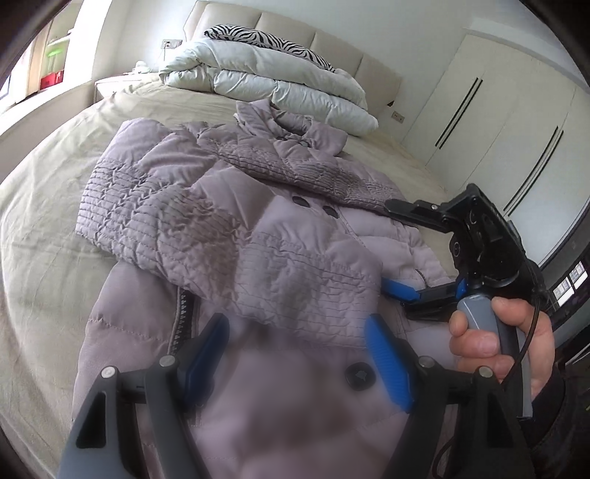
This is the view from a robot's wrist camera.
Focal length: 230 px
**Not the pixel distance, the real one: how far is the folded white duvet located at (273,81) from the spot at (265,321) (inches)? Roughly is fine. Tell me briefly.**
Roughly 36 in in a straight line.

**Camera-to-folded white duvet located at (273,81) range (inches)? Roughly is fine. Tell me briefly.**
28 in from the camera.

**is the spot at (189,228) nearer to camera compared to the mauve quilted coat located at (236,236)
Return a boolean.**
True

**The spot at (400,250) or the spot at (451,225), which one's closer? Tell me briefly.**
the spot at (451,225)

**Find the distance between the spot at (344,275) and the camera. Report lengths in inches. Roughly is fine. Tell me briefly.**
The depth is 8 in.

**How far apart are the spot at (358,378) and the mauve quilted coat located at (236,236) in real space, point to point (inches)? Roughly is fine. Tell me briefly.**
Just about 6 in.

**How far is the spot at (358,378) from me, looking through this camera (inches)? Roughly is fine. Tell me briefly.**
The spot at (358,378) sits about 6 in away.

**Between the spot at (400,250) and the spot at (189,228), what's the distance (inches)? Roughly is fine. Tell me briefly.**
Best guess: 11 in.

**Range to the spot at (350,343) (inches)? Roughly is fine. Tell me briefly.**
Approximately 7 in.

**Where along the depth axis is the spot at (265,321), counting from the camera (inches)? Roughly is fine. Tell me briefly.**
About 6 in from the camera.

